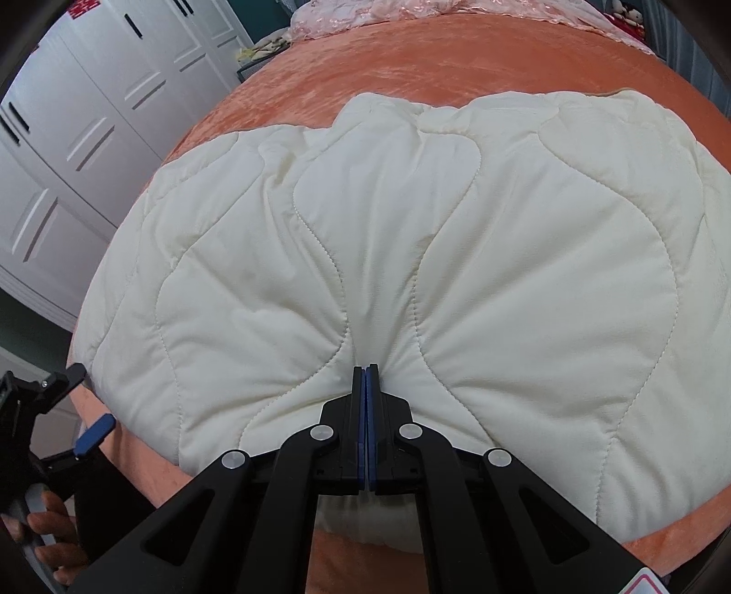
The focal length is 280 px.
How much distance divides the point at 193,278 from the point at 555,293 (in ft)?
0.58

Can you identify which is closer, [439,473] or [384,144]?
[439,473]

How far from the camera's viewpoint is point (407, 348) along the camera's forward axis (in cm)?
11.0

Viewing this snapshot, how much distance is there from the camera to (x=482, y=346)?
91 millimetres

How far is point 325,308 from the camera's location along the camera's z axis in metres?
0.12

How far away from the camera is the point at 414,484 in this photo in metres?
0.06

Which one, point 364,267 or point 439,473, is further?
point 364,267

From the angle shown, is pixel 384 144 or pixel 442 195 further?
pixel 384 144

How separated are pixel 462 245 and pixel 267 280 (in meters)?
0.09

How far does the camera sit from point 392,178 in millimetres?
127

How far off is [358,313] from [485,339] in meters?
0.05

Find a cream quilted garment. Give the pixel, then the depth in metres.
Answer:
[411,229], 0.116 metres

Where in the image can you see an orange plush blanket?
(434,60)

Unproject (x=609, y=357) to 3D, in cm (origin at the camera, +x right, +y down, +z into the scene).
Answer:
(7.5, 1.6, 6.3)

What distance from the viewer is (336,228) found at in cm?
12.8

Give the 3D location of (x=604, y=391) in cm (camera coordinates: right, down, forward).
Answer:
(7.3, 2.6, 6.2)

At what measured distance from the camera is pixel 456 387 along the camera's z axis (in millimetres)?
93

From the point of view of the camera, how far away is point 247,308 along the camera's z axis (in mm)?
133

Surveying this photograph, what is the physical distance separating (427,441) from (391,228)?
87 mm
